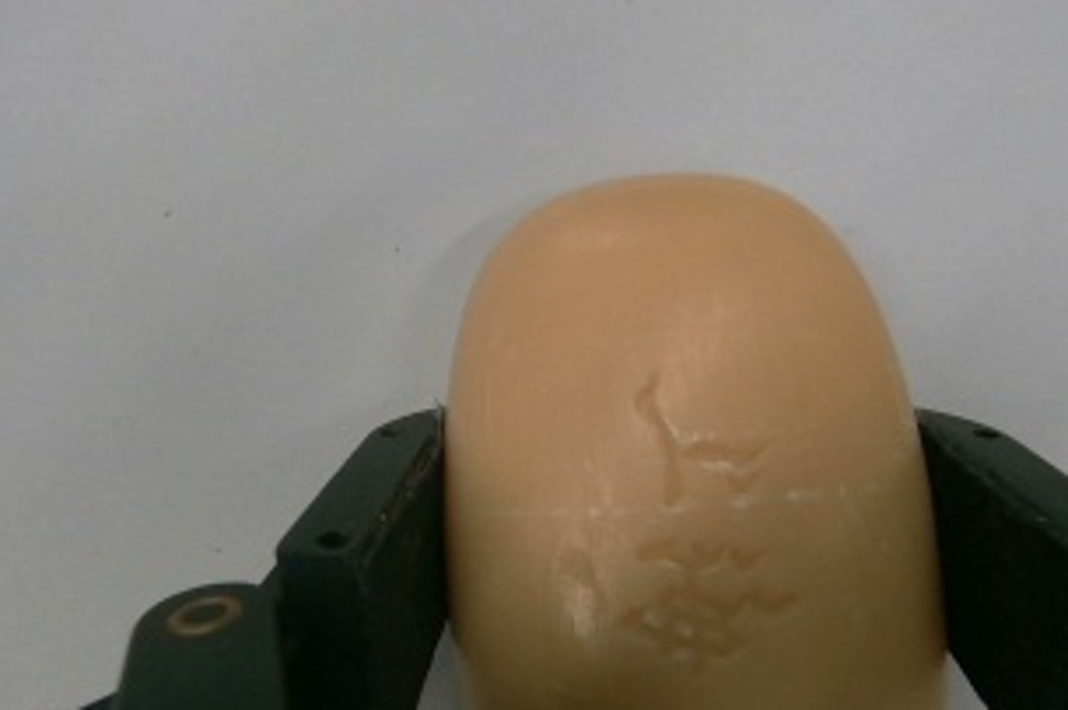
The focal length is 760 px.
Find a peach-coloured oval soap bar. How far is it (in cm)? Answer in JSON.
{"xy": [695, 568], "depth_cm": 7.3}
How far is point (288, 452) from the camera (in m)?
0.11
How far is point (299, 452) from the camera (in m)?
0.11
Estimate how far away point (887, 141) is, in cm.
11.9
